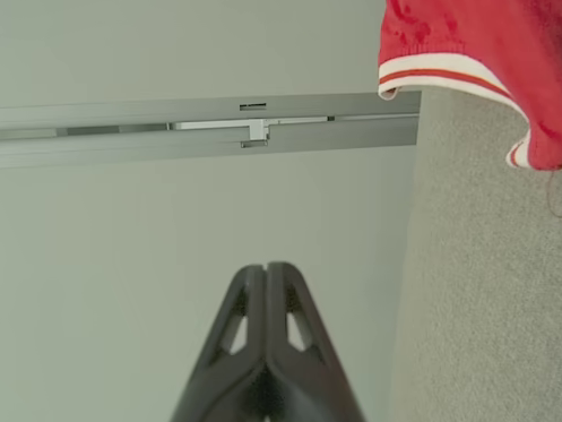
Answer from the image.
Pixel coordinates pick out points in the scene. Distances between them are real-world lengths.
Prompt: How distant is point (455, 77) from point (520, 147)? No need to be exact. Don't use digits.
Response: Thirty-nine millimetres.

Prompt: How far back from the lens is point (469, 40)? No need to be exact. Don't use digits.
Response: Two hundred eighteen millimetres.

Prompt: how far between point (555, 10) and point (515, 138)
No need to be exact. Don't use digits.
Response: Eighty-eight millimetres.

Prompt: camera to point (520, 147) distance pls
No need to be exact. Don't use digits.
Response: Two hundred twenty-two millimetres.

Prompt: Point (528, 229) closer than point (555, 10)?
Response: No.

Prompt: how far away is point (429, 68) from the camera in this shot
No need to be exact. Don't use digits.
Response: Two hundred forty-six millimetres.

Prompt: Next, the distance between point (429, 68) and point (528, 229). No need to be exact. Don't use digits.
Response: Eighty-two millimetres.

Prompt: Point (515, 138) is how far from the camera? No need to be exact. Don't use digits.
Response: Two hundred fifty-four millimetres.

